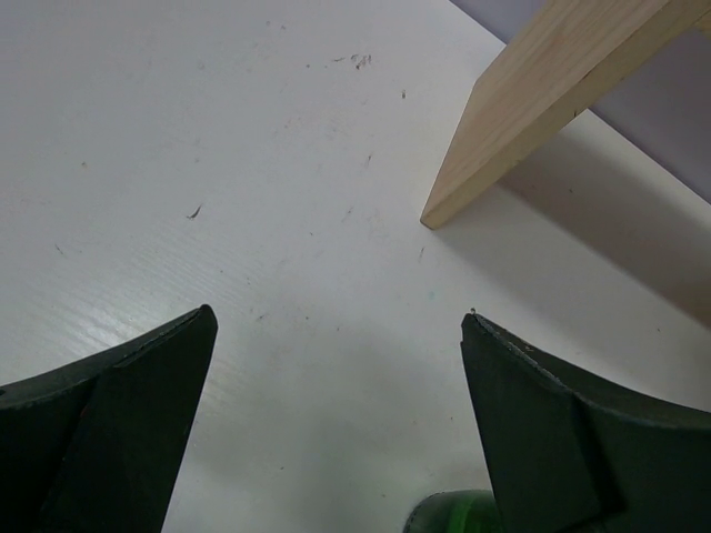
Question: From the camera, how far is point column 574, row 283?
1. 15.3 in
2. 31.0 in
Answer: 1.

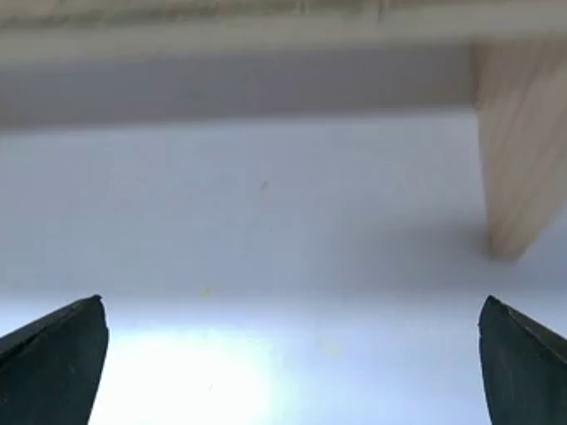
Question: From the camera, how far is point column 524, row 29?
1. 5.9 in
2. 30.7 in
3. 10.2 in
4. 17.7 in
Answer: 1.

